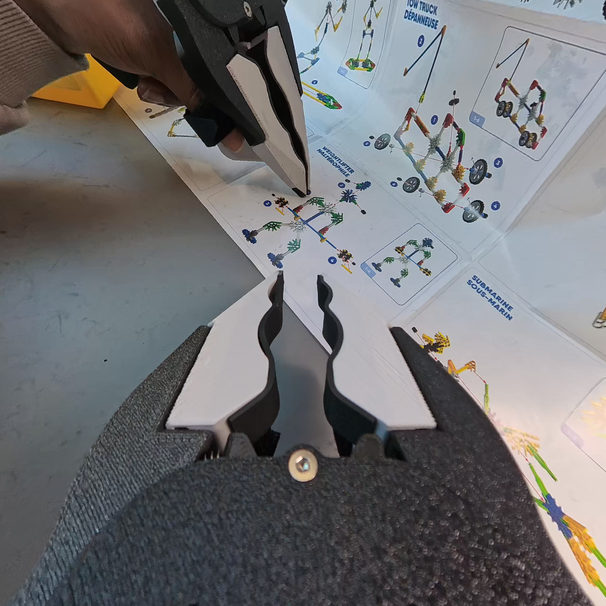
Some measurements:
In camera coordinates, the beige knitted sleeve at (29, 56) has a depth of 0.151 meters.
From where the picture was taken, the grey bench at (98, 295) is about 0.178 meters away.
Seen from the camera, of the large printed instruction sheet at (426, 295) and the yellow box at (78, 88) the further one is the yellow box.
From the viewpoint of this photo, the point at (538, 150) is 0.164 meters away.
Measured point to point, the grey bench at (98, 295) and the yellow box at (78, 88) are 0.204 meters apart.
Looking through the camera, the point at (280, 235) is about 0.209 meters away.
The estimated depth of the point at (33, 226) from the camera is 0.196 meters.
